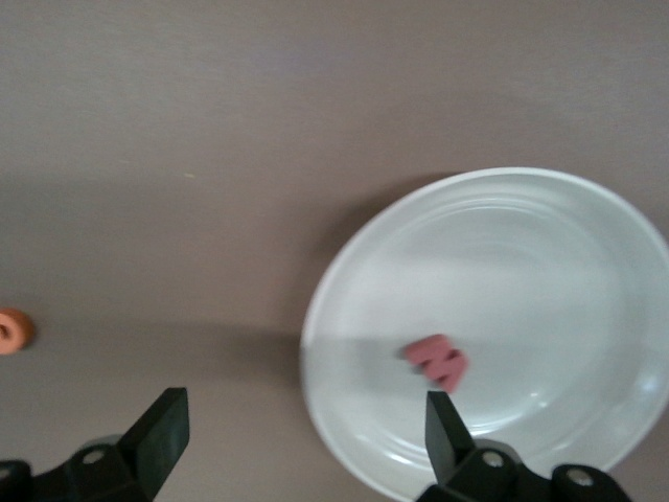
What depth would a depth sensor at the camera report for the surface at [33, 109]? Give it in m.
0.199 m
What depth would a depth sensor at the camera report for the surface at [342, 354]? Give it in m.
0.223 m
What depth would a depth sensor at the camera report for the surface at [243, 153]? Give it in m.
0.206 m
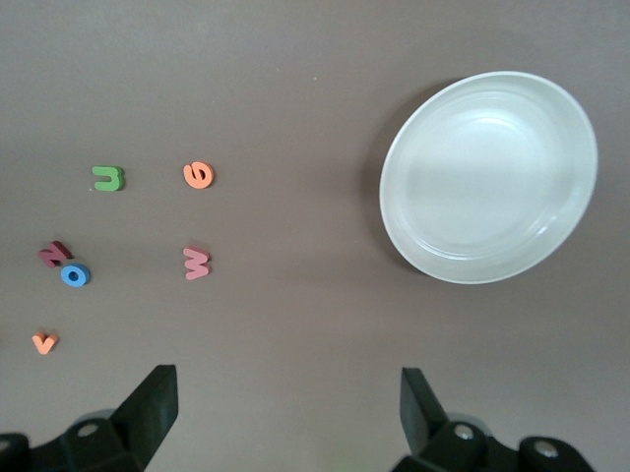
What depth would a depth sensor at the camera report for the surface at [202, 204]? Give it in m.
0.377 m
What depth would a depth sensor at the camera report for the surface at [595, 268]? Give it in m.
0.408 m
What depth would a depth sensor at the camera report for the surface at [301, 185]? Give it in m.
0.371 m
